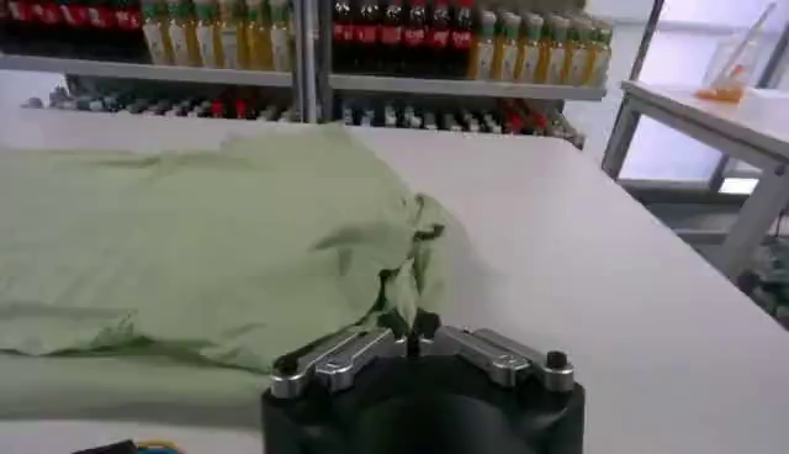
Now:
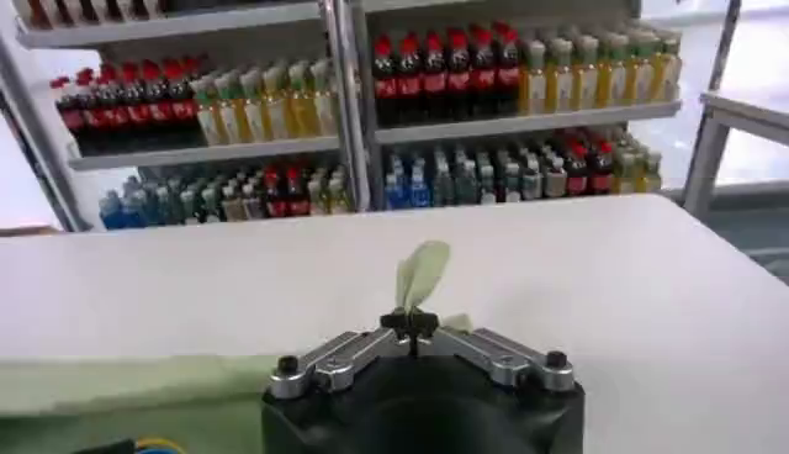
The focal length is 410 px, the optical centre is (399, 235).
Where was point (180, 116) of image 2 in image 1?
[123, 26]
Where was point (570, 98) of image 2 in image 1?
[513, 70]
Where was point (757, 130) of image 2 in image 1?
[660, 116]
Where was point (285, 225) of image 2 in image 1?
[232, 125]
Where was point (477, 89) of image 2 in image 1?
[430, 48]
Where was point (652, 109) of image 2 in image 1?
[583, 91]
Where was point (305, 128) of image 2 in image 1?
[257, 61]
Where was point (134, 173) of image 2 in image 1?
[63, 84]
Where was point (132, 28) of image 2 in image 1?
out of view
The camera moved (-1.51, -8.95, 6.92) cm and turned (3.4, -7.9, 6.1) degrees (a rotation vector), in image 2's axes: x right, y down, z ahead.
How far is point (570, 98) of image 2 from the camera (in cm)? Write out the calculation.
Match in image 1: (513, 70)
Lens distortion: small
With the camera's turn undone = (513, 70) rotated by (-3.4, 7.9, -6.1) degrees = (555, 76)
Shift in y = 76 - 98 = -22 px
Pixels from centre = 76 - 235 = -159 px
Depth = (focal length * move down - pixels from centre * move ahead) / shift = (410 * (-8.95) - (-159) * 6.92) / (-22) = (-3669.5 - (-1100.28)) / (-22) = -2569.22 / (-22) = 116.8 cm
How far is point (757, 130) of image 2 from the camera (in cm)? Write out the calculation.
Match in image 1: (660, 116)
Lens distortion: small
With the camera's turn undone = (660, 116) rotated by (-3.4, 7.9, -6.1) degrees = (727, 99)
Shift in y = 99 - 130 = -31 px
Pixels from centre = 99 - 235 = -136 px
Depth = (focal length * move down - pixels from centre * move ahead) / shift = (410 * (-8.95) - (-136) * 6.92) / (-31) = (-3669.5 - (-941.12)) / (-31) = -2728.38 / (-31) = 88.0 cm
